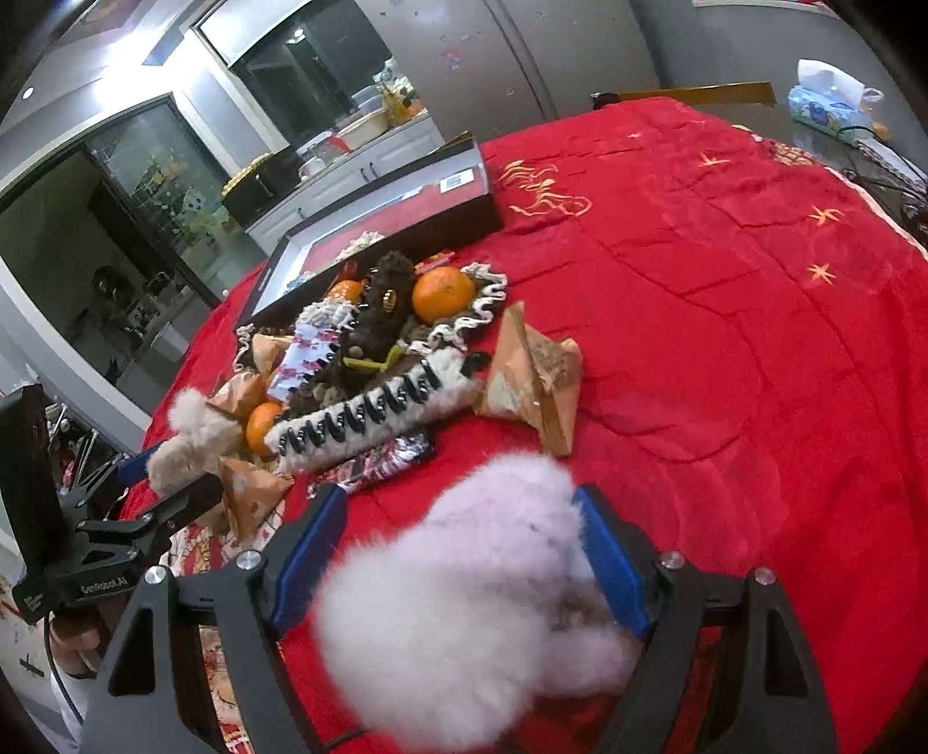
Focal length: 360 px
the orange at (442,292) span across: 3.8 cm
